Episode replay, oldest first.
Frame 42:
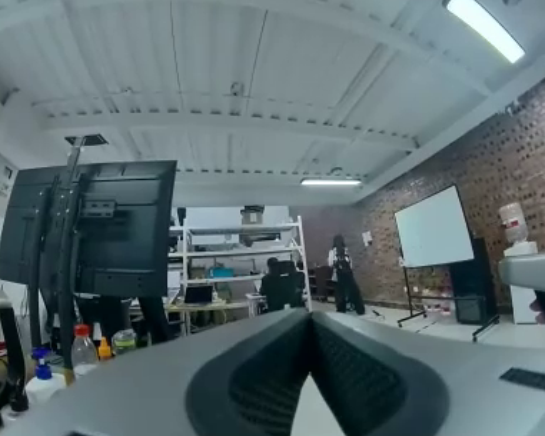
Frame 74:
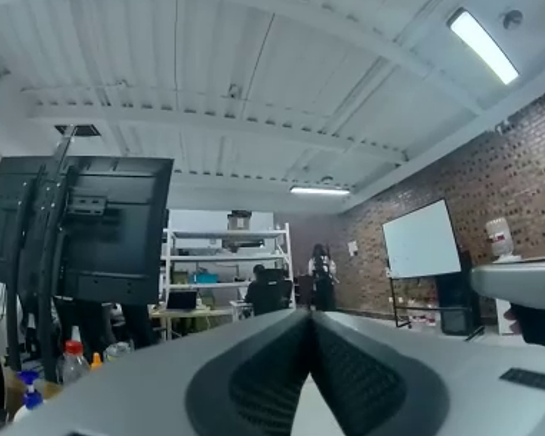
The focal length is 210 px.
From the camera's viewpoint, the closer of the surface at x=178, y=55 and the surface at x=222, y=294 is the surface at x=178, y=55.
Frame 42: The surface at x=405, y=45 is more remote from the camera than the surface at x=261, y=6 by 0.22m.
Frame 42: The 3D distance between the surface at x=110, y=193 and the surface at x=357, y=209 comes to 5.09m.
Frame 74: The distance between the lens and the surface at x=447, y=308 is 2.19m.
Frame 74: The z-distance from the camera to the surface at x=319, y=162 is 3.78m.
